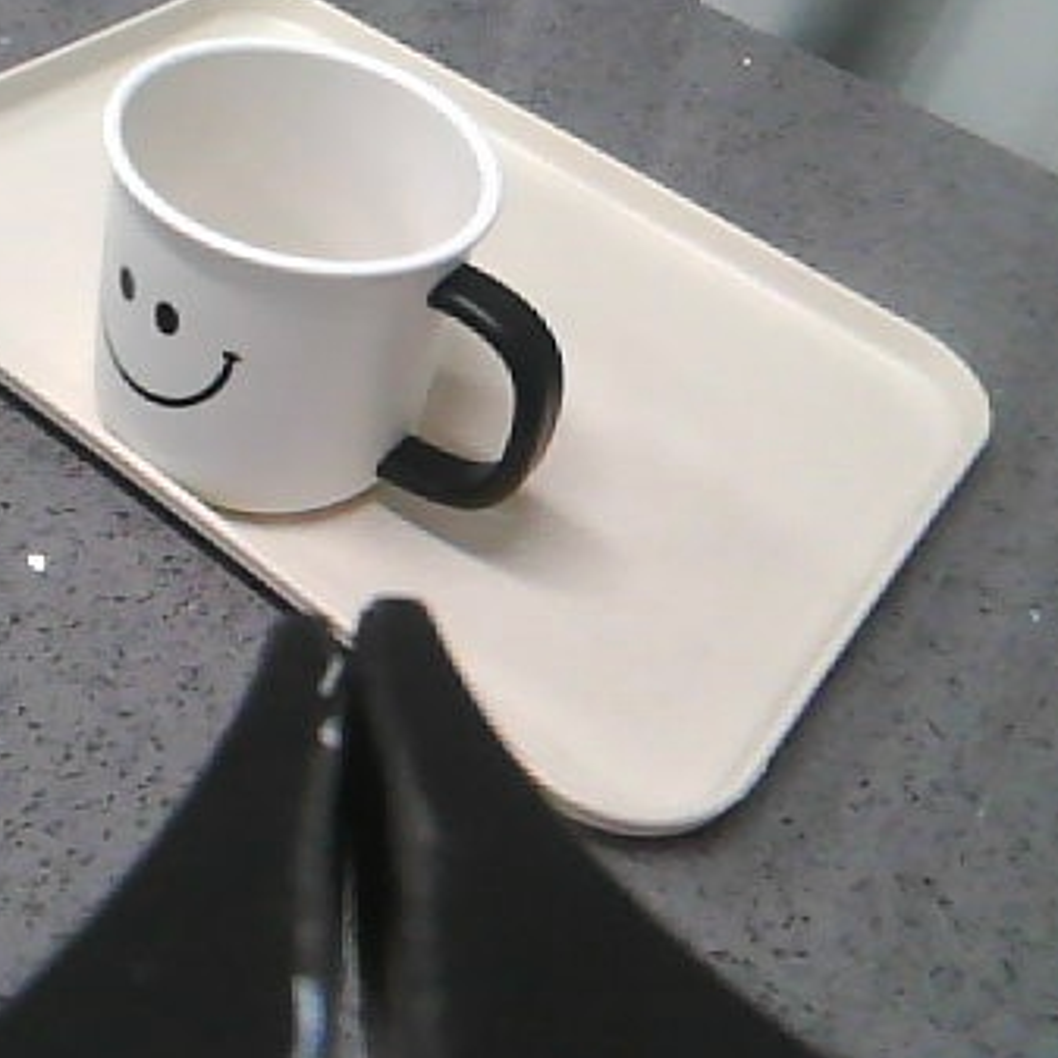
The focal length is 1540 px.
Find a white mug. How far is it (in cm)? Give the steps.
Pixel: (306, 196)
Opposite edges: (328, 48), (328, 503)
Size in the image = 503 - 48 = 455 px
Real size ~ 11.4 cm
Depth = focal length * real size / size in the image = 1540 * 11.4 / 455 = 38.6 cm
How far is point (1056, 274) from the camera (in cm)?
53.8
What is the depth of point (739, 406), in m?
0.449
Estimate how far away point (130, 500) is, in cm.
38.4
